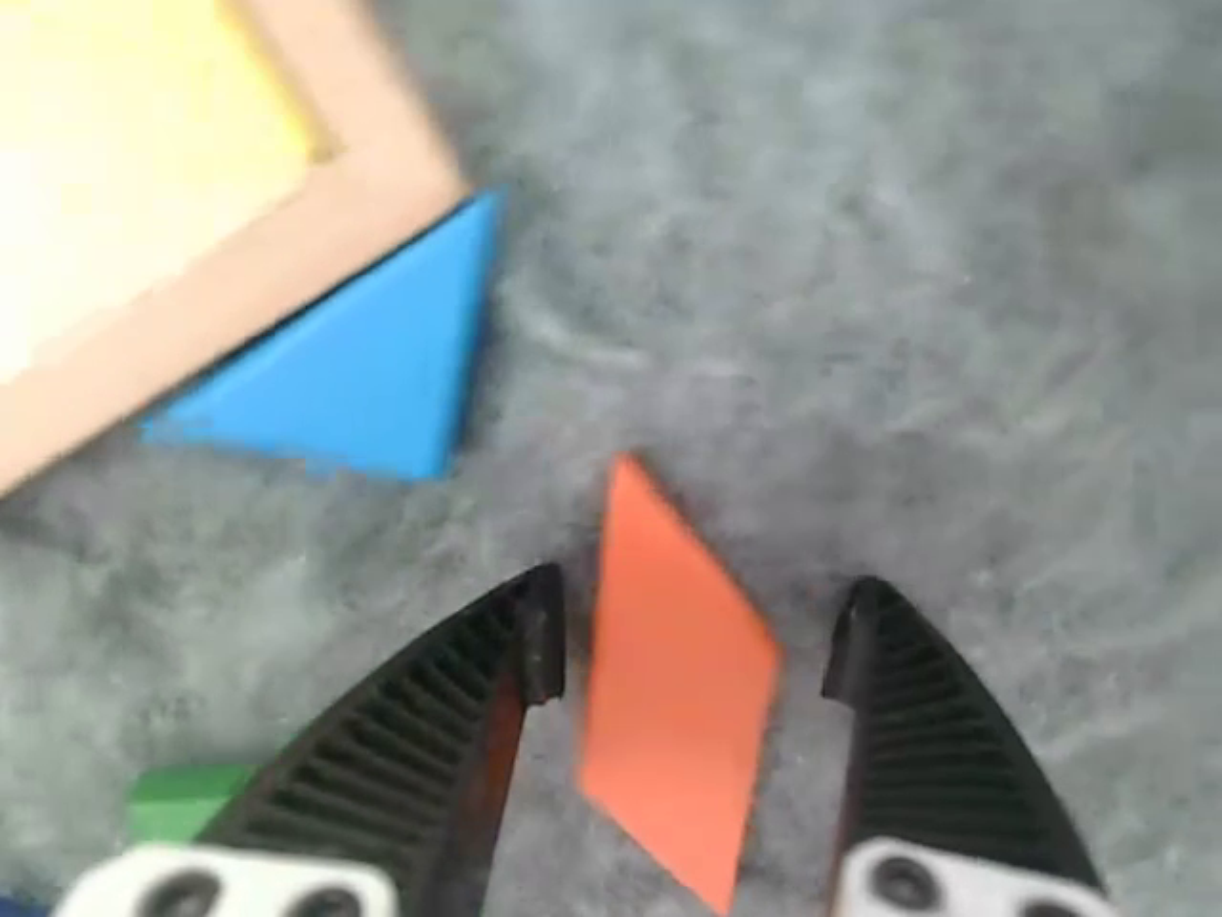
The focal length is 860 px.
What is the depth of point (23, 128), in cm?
9.3
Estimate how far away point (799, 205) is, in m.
0.105
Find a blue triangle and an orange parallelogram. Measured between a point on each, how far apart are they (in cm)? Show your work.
Blue triangle: at (354, 373), depth ≈ 10.0 cm
Orange parallelogram: at (674, 679), depth ≈ 12.1 cm
Gap across the image ≈ 5.6 cm
Depth gap = 12.1 - 10.0 = 2.1 cm
Total distance = sqrt(gap across the image^2 + depth gap^2) = sqrt(5.6^2 + 2.1^2) = 6.0 cm
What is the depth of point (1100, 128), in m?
0.105
